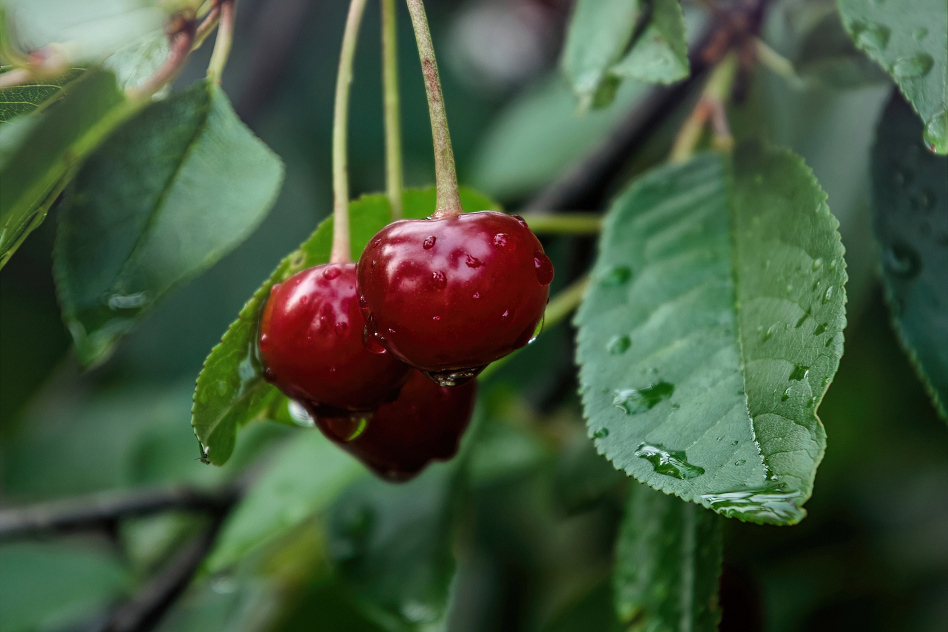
The image puts the green leaf seen at (715, 332) at a depth of 0.145 metres.
The camera's distance to the surface at (771, 350) comes out to 0.136 metres.
The camera sees the cluster of cherry seen at (407, 333) at a depth of 0.125 metres.
The surface at (734, 494) and the green leaf seen at (715, 332) are 0.028 metres apart.
Seen from the camera, the ripe red cherry seen at (454, 291) lies at a depth of 0.124 metres.
From where the picture was taken, the surface at (734, 494) is about 0.122 metres away.
From the lens, the surface at (739, 266) is about 0.154 metres away.
The z-distance from the camera to the surface at (844, 176) is 0.216 metres.
